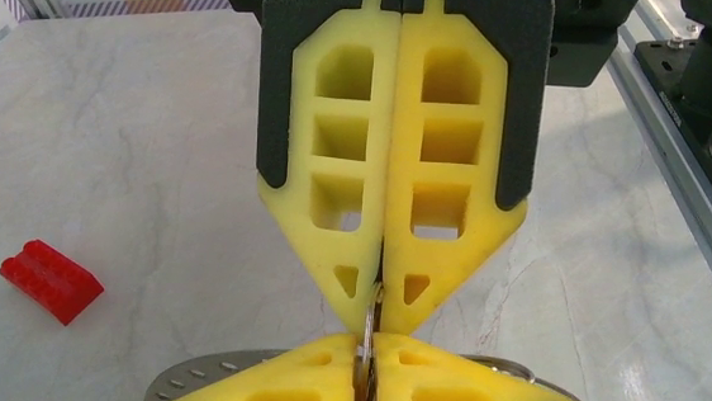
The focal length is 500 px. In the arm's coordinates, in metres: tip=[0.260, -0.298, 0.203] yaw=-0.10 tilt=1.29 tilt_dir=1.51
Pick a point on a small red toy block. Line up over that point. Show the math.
Small red toy block: at (62, 286)
Going straight down, the gripper lands: below the picture
Offset right in the picture ≈ -0.214 m
Offset up in the picture ≈ 0.141 m
Picture right, in the arm's axes = (cos(yaw), sin(yaw)) = (cos(-0.10), sin(-0.10)) = (0.995, -0.100)
Picture up, in the arm's axes = (-sin(yaw), cos(yaw)) = (0.100, 0.995)
Move = offset right × picture right + offset up × picture up = -0.214 × (0.995, -0.100) + 0.141 × (0.100, 0.995) = (-0.199, 0.162) m
Goal = tip + move = (0.260, -0.298) + (-0.199, 0.162) = (0.061, -0.136) m
Distance to move = √((-0.199)² + 0.162²) = 0.257 m
Already lined up (within 0.02 m)? 0.257 ≥ 0.02, so no
